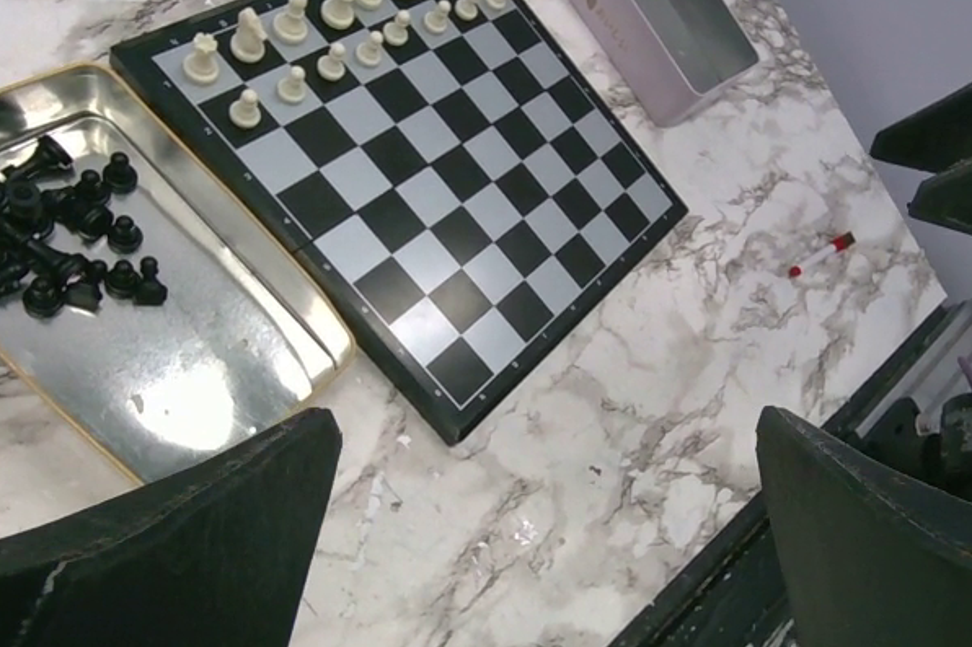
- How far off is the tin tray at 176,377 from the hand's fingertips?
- 28.4 centimetres
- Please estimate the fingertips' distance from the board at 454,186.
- 33.9 centimetres
